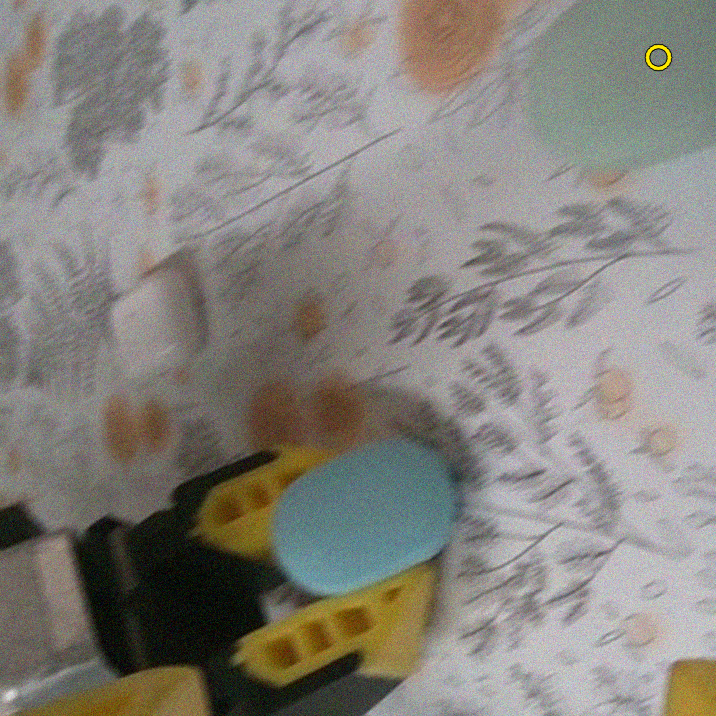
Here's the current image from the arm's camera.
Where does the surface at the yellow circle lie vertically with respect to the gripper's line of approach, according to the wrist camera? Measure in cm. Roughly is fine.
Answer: Approximately 7 cm up.
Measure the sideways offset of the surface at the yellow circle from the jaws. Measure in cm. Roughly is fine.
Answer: About 5 cm right, I think.
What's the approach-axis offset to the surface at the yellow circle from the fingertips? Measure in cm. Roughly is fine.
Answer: Around 12 cm to go.
